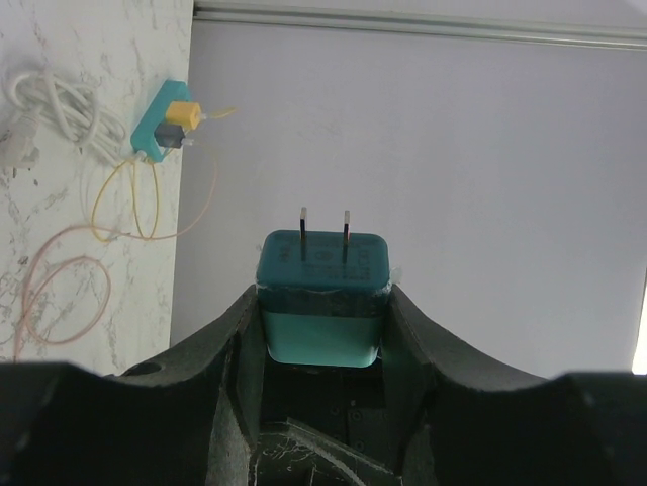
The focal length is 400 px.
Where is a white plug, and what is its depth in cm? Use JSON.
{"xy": [18, 154], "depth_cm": 36.3}
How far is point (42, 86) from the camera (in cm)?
38.1
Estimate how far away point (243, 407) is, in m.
0.10
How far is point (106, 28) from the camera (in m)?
0.51
